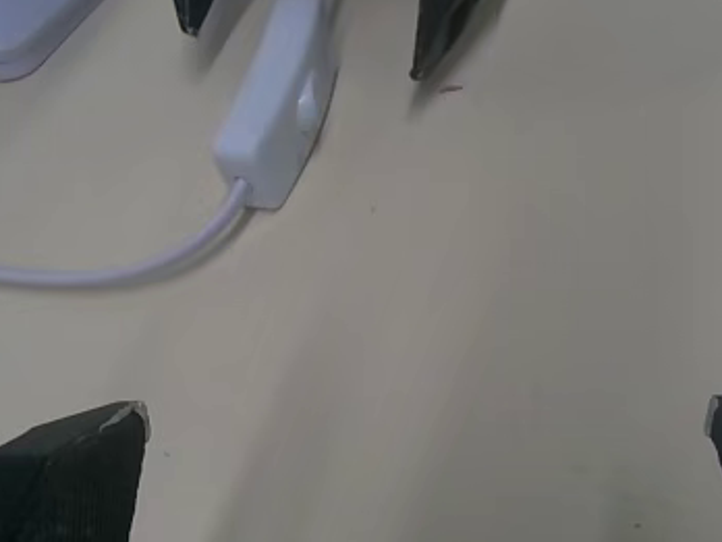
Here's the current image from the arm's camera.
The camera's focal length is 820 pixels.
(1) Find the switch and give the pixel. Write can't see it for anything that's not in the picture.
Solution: (276, 109)
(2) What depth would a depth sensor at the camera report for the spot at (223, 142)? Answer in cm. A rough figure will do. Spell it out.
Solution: twenty centimetres
